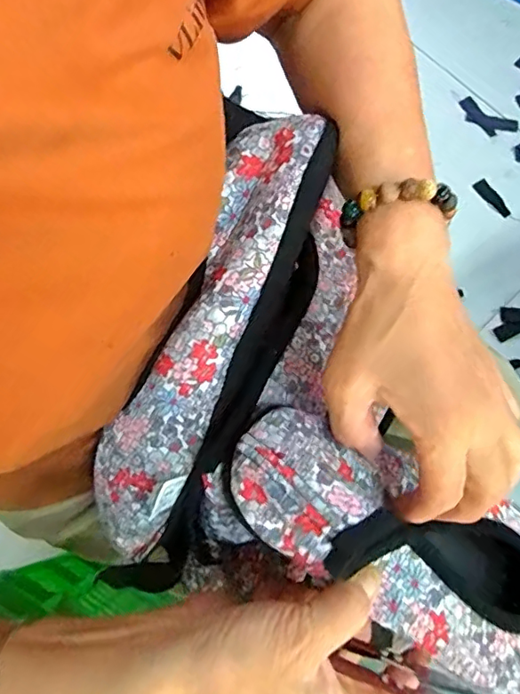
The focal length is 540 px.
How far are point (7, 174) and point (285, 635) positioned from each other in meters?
0.210

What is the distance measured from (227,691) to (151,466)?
0.108 metres

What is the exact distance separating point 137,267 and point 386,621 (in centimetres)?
20.6

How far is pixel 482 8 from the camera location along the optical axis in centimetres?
98.7

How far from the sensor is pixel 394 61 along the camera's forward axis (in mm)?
274

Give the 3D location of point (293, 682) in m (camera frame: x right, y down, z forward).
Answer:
(0.014, 0.142, 0.235)

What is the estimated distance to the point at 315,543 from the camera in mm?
234

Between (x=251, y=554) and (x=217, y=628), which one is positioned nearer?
(x=217, y=628)

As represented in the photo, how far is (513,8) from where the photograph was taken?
1004mm

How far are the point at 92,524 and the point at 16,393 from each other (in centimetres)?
20.8

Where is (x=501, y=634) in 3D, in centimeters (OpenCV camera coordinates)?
(12.5, 14.8, 28.9)

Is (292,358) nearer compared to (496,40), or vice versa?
(292,358)

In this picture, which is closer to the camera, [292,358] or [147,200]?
[147,200]

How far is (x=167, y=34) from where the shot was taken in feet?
0.616

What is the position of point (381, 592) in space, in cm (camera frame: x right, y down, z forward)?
(6.0, 12.0, 27.4)

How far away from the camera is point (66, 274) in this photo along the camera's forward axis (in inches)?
7.99

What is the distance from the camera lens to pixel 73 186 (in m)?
0.187

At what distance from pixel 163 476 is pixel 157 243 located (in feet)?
0.421

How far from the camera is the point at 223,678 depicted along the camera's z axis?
0.230 meters

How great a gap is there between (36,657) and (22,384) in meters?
0.125

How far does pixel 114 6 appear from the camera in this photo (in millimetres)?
170

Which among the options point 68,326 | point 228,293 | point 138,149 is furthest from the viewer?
point 228,293

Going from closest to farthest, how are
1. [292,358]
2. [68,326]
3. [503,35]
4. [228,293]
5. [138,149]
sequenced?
[138,149], [68,326], [228,293], [292,358], [503,35]
